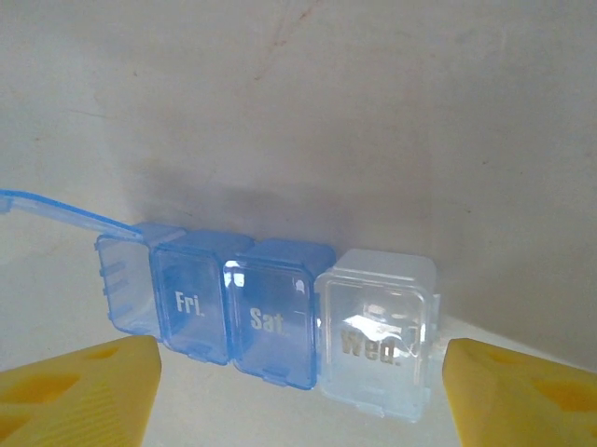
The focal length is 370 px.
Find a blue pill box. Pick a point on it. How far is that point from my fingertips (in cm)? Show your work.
Where the fingertips would meet: at (301, 354), depth ≈ 9.4 cm
Blue pill box: at (270, 278), depth ≈ 10.2 cm
Forward = object depth - fingertip depth = 10.2 - 9.4 = 0.8 cm
Right of the fingertips ≈ -0.8 cm
Down from the fingertips ≈ -1.8 cm
Straight-line distance = √(forward² + right² + down²) = √(0.8² + (-0.8)² + (-1.8)²) = 2.1 cm
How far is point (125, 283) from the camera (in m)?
0.126
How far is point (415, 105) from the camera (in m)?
0.093
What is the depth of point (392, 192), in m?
0.102
